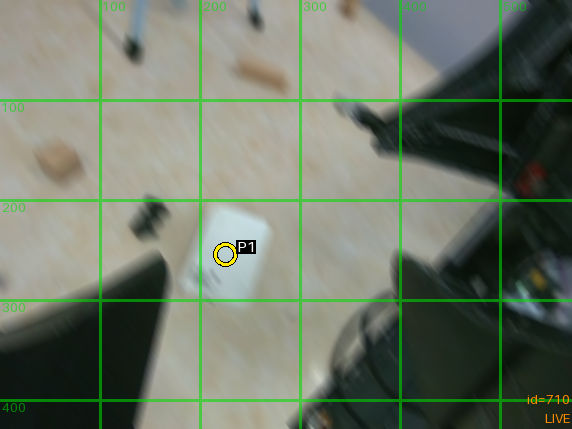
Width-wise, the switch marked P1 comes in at 70 mm.
